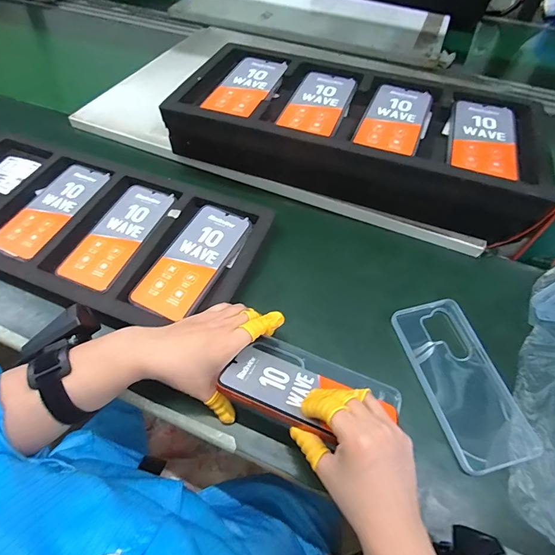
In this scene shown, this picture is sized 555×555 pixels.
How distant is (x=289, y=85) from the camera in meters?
0.530

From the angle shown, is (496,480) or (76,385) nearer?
(76,385)

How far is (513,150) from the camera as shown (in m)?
0.441

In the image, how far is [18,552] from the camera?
0.187 m

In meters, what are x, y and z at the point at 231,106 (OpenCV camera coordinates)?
(-0.065, -0.237, 0.487)

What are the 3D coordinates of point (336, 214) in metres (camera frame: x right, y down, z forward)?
(0.085, -0.092, 0.516)

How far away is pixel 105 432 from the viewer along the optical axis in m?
0.551

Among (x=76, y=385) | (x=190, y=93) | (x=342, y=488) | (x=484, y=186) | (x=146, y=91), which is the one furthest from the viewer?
(x=146, y=91)

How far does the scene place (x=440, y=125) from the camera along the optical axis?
0.496m

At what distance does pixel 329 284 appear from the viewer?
455 mm

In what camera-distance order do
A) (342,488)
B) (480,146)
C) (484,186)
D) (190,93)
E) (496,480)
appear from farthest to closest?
(190,93) > (480,146) > (484,186) > (496,480) > (342,488)

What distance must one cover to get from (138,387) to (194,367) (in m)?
0.090

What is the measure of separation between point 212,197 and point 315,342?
9.83 inches

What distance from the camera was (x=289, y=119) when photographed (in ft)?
1.537

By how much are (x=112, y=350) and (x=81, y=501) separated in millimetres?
116

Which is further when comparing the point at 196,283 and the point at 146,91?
the point at 146,91

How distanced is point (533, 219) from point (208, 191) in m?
0.410

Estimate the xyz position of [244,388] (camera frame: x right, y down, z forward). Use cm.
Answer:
(-3.0, 10.2, 32.4)

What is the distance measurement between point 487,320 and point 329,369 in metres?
0.204

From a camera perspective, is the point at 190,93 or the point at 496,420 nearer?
the point at 496,420

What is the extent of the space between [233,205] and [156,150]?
199mm

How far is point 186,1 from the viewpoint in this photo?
936 mm

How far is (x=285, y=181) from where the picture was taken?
516mm
